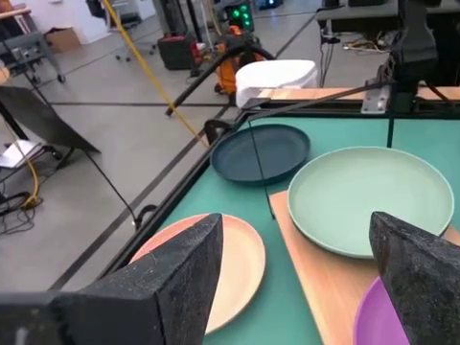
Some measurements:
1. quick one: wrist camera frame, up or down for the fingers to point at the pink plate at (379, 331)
Down, toward the pink plate at (379, 331).
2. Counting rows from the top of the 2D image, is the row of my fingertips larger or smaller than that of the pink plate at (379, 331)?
The row number is smaller for the fingertips.
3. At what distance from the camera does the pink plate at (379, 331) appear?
27.6 cm.
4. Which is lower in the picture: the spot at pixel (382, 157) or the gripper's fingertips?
The gripper's fingertips are lower in the picture.
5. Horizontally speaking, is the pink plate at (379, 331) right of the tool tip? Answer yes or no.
Yes.
